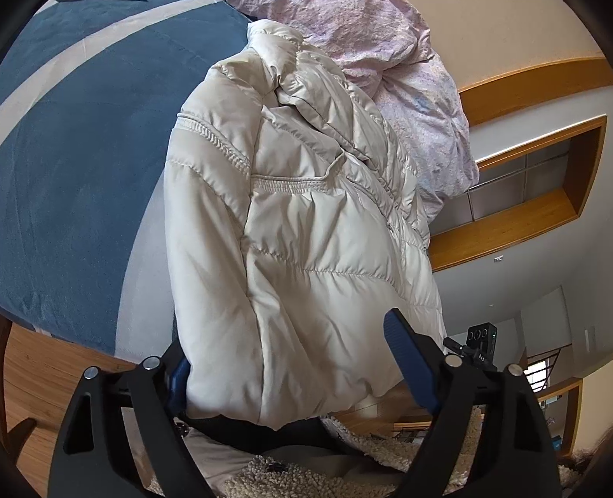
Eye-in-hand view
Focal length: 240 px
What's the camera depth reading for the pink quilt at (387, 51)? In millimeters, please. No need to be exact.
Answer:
381
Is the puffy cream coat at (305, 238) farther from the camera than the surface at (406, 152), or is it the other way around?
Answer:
surface at (406, 152)
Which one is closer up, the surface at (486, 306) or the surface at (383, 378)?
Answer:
surface at (383, 378)
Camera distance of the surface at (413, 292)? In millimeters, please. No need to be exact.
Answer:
334
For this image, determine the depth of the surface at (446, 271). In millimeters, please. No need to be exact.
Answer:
1710
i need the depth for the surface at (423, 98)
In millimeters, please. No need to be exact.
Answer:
492
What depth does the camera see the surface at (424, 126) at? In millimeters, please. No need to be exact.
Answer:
561
